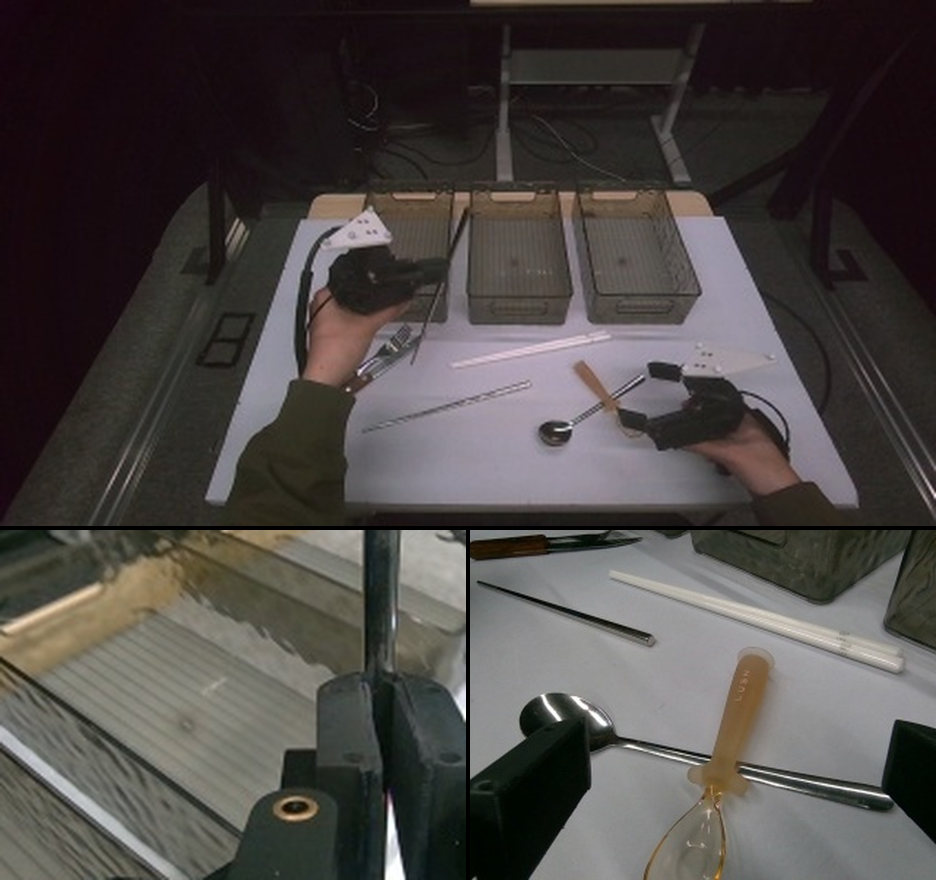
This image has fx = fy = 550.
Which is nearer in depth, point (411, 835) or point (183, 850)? It's point (411, 835).
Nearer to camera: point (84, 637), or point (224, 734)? Closer: point (224, 734)
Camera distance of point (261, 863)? Looks like 0.062m.
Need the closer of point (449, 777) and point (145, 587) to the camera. Going with point (449, 777).
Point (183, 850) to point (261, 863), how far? They're about 0.223m apart.
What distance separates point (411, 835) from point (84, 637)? About 0.386m, straight-line.
